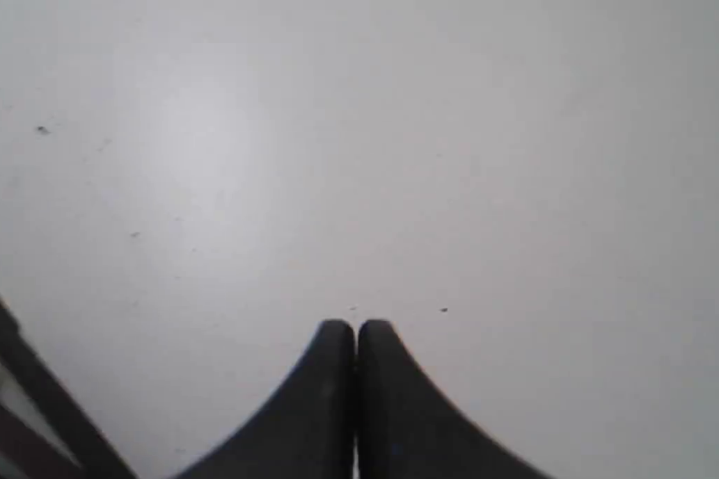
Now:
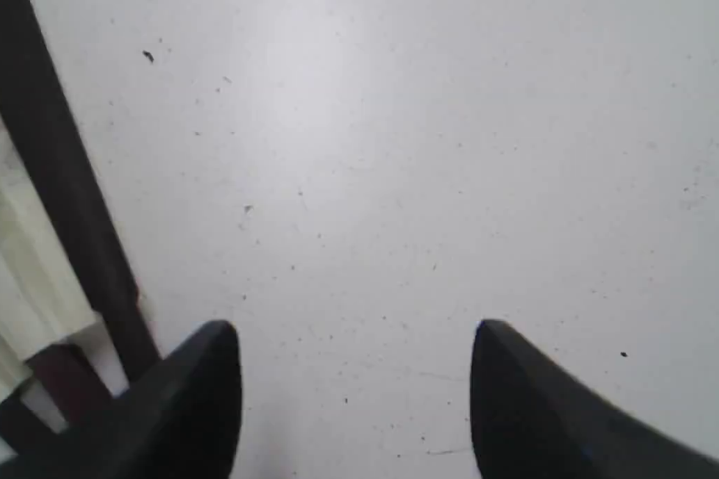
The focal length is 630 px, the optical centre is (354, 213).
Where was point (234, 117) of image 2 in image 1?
[116, 166]
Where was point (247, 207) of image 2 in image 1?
[133, 234]
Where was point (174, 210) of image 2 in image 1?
[71, 246]
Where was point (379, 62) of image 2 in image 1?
[231, 112]
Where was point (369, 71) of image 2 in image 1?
[224, 119]
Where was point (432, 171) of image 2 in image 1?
[281, 189]
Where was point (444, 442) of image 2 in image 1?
hidden
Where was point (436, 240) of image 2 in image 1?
[290, 242]
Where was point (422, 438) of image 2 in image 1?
hidden
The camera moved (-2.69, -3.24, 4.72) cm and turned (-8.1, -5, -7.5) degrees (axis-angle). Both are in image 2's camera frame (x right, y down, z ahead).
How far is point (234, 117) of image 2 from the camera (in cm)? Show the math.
Match in image 1: (116, 166)
Lens distortion: small
Corrected for the turn = (116, 166) rotated by (8.1, 5, 7.5) degrees = (186, 50)
Disparity in y = 50 − 117 = -67 px
Pixels from centre = 50 − 213 = -163 px
Depth = (focal length × move down − pixels from centre × move ahead) / disparity = (630 × (-3.24) − (-163) × 4.72) / (-67) = (-2041.2 − (-769.36)) / (-67) = -1271.84 / (-67) = 19.0 cm
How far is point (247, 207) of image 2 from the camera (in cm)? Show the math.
Match in image 1: (133, 234)
Lens distortion: small
Corrected for the turn = (133, 234) rotated by (8.1, 5, 7.5) degrees = (196, 120)
Disparity in y = 120 − 207 = -87 px
Pixels from centre = 120 − 213 = -93 px
Depth = (focal length × move down − pixels from centre × move ahead) / disparity = (630 × (-3.24) − (-93) × 4.72) / (-87) = (-2041.2 − (-438.96)) / (-87) = -1602.24 / (-87) = 18.4 cm
